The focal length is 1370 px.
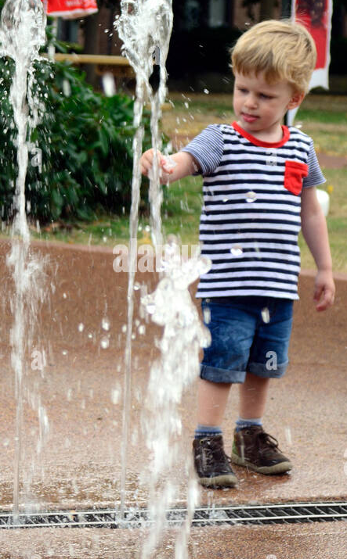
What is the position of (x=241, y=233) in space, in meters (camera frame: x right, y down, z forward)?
(0.22, -0.15, 4.41)

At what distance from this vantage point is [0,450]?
4.73 metres

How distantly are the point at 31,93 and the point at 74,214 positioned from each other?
3.09 ft

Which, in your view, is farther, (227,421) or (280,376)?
(227,421)

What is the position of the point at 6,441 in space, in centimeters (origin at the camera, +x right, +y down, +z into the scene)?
(-59, 57, 485)

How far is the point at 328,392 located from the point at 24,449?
1538 millimetres

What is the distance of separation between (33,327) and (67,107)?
155 inches

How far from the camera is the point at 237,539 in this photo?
392 centimetres

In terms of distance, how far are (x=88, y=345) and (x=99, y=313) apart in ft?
2.09

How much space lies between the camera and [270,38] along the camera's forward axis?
4.31 meters

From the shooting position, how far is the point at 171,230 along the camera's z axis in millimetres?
10076

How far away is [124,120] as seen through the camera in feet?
36.4

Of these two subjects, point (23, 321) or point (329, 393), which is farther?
point (23, 321)

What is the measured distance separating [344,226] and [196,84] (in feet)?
80.2

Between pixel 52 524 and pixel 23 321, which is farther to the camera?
pixel 23 321

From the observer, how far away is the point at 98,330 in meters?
6.66

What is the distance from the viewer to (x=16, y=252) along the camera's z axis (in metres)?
8.32

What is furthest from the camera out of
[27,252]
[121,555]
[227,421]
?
[27,252]

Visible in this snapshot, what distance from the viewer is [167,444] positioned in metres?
4.96

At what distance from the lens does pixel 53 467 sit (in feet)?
15.0

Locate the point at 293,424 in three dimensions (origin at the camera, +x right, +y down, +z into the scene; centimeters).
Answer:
(46, 56, 527)

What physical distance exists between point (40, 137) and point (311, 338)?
12.7ft

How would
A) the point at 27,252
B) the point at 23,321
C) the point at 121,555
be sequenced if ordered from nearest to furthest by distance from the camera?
the point at 121,555 < the point at 23,321 < the point at 27,252
